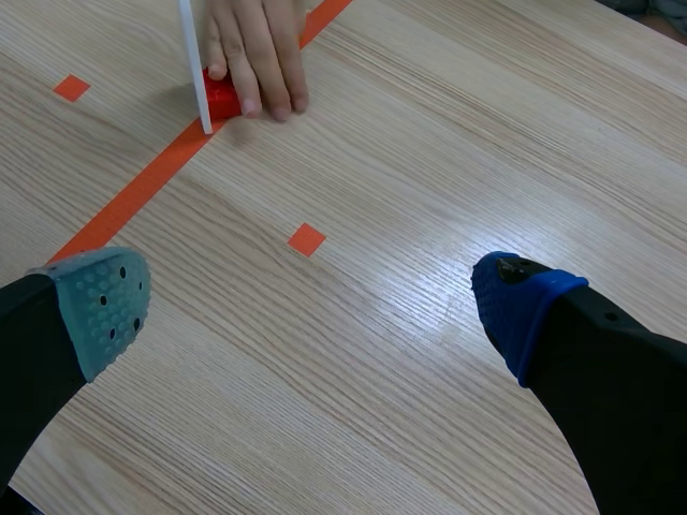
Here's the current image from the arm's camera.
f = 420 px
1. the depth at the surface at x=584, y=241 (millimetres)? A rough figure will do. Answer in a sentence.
Measured from the camera, the surface at x=584, y=241 is 328 millimetres away.
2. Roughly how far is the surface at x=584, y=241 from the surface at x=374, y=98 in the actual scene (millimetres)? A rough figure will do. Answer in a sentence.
The 3D distance between the surface at x=584, y=241 and the surface at x=374, y=98 comes to 207 millimetres.
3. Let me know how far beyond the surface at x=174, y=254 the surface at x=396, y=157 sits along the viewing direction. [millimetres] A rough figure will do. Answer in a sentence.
The surface at x=396, y=157 is more remote from the camera than the surface at x=174, y=254 by 51 millimetres.
